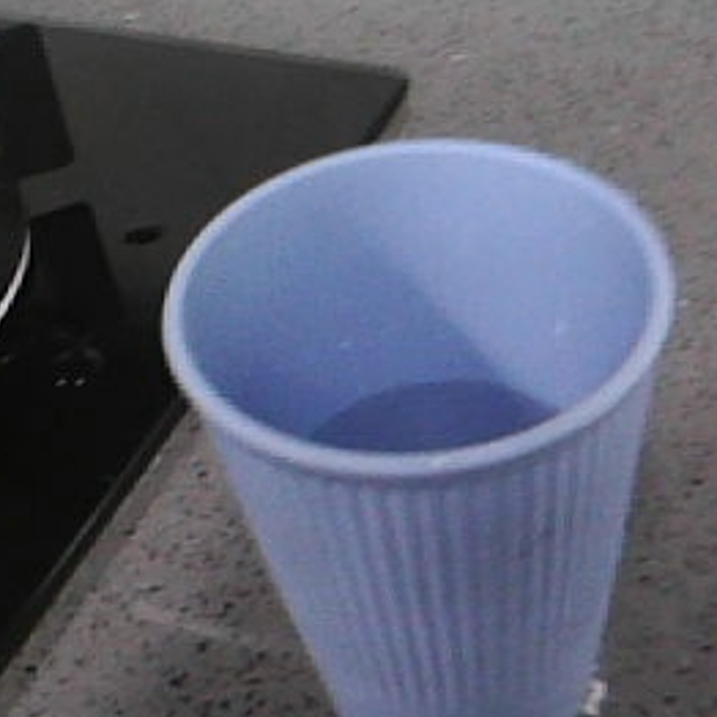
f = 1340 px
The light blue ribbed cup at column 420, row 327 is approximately 7.4 cm in width.
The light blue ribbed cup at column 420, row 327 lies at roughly 26.1 cm from the camera.
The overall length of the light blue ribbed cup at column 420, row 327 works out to 11.3 cm.
